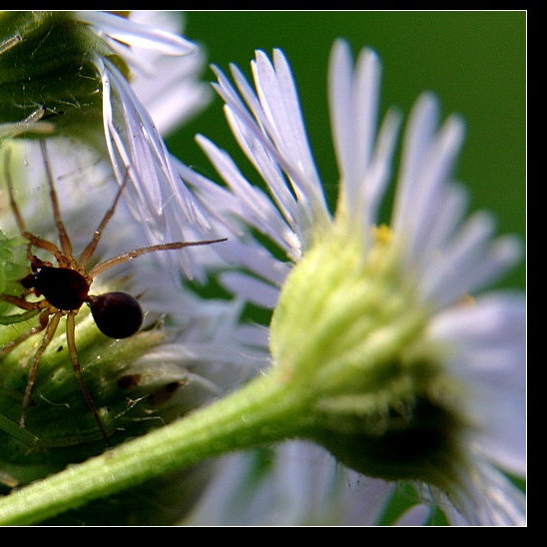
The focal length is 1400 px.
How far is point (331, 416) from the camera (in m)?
0.038
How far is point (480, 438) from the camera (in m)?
0.037
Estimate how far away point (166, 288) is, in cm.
4.9
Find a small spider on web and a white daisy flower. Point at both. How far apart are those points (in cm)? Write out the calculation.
Small spider on web: pixel (0, 289), depth ≈ 4.8 cm
White daisy flower: pixel (381, 288), depth ≈ 3.7 cm
Gap in the image plane ≈ 1.1 cm
Depth gap = 4.8 − 3.7 = 1.1 cm
Straight-line distance = √(gap in the image plane² + depth gap²) = √(1.1² + 1.1²) = 1.6 cm
